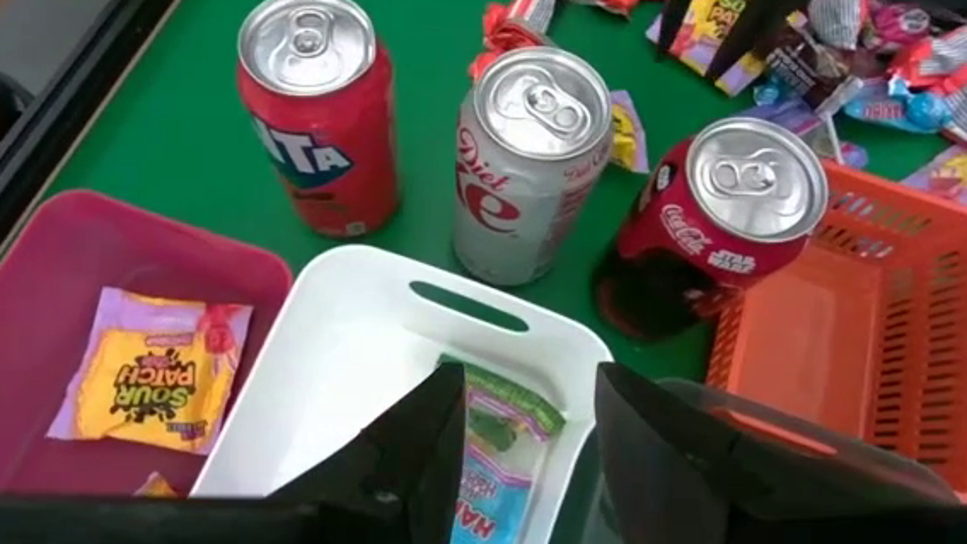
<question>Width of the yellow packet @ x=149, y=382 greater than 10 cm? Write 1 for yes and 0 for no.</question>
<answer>0</answer>
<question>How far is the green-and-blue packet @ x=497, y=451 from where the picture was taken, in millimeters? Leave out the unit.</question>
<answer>266</answer>
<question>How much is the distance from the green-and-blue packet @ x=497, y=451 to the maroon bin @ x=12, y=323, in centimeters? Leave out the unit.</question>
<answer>23.1</answer>
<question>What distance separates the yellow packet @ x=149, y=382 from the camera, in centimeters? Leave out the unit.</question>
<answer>27.4</answer>
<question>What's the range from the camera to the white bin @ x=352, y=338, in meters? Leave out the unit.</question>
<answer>0.286</answer>
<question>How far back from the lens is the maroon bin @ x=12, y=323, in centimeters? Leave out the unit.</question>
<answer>24.9</answer>
